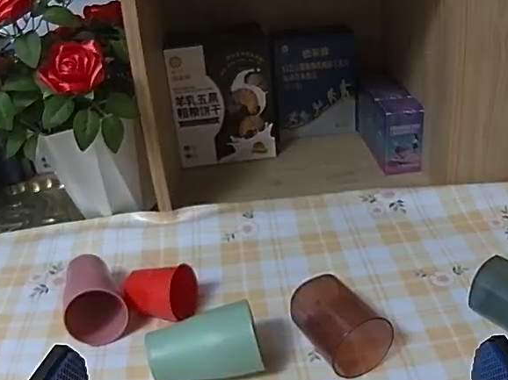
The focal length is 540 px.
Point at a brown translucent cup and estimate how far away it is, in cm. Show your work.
Pixel: (335, 319)
Edge pixels: (308, 281), (377, 365)
Size in the image = √((377 − 308)² + (365 − 281)²) = 109 px
Real size ≈ 10.8 cm
Depth = focal length × real size / size in the image = 540 × 10.8 / 109 = 53.5 cm
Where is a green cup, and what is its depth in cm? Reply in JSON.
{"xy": [213, 347], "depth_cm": 48.3}
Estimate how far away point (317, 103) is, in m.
1.003
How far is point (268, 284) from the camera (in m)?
0.636
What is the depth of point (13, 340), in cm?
57.2
